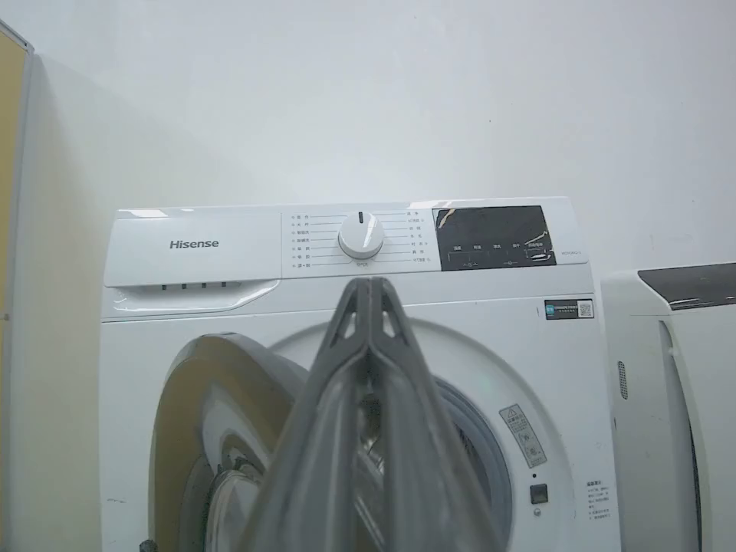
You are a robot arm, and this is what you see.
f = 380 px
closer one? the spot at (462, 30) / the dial dial
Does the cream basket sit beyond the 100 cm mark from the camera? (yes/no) no cream basket visible
